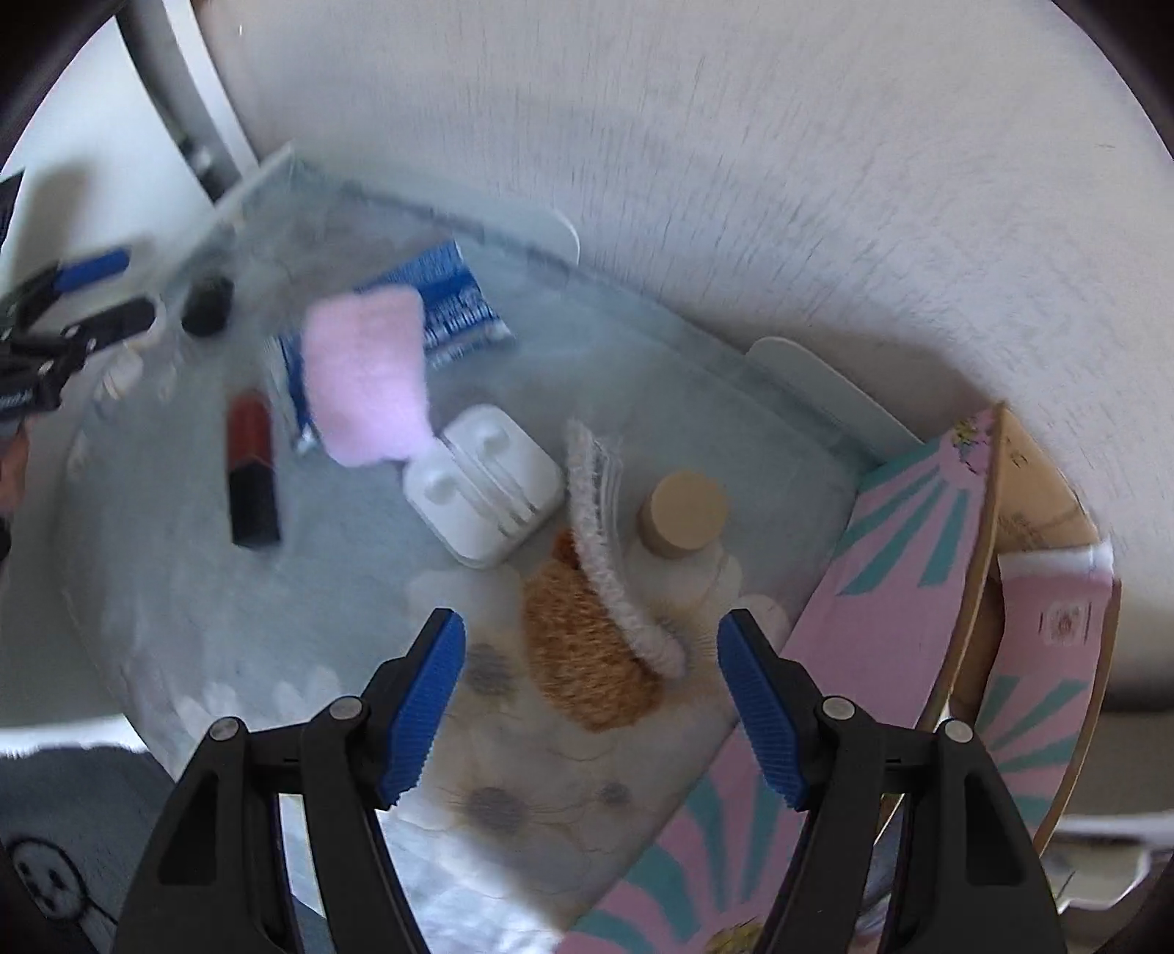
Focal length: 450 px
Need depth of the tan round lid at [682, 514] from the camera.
181 millimeters.
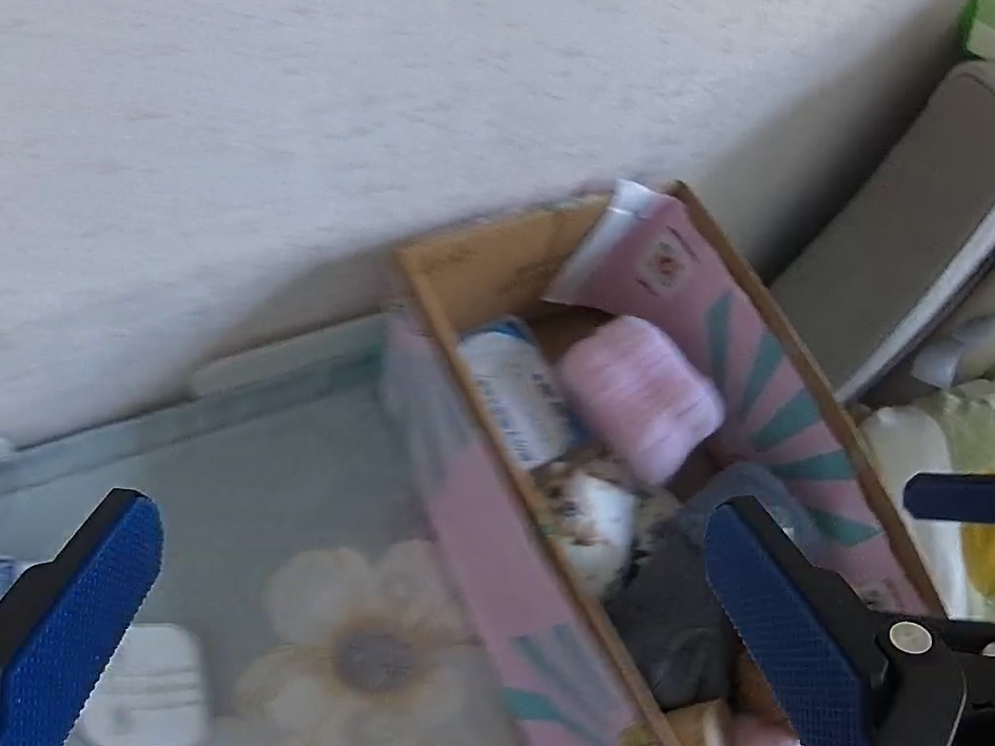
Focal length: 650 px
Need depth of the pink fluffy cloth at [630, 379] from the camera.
307 millimeters.
